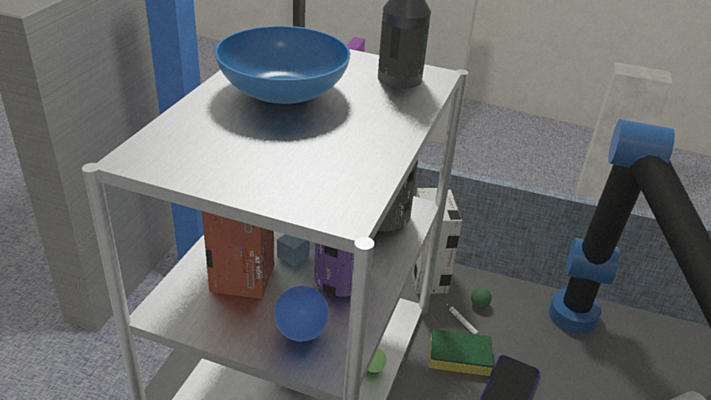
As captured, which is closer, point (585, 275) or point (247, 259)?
point (247, 259)

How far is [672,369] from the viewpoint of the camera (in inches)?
44.47

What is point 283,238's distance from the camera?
3.010 ft

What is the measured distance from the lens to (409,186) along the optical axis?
95.8 centimetres

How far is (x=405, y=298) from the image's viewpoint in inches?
48.58

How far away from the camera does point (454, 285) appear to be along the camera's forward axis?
1.27 m

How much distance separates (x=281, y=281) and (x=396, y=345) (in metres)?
0.31

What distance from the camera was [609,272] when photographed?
1.10 m

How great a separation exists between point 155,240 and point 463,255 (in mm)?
1389

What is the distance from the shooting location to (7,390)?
2.00 metres

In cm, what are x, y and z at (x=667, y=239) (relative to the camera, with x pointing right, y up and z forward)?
(43.0, -5.4, 90.7)

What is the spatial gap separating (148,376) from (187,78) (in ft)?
3.05

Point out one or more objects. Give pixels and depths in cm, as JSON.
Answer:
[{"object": "sponge", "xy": [461, 352], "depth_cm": 109.6}, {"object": "ball", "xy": [301, 313], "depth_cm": 76.9}, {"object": "bowl", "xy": [282, 63], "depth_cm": 89.3}, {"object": "block", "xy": [292, 249], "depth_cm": 90.4}]

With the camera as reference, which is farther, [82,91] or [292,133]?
[82,91]

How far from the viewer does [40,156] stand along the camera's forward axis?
1.82 metres

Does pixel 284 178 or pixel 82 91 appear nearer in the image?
pixel 284 178

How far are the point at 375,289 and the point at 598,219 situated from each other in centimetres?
40.1

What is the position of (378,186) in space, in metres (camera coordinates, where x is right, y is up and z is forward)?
(0.024, 0.014, 0.687)
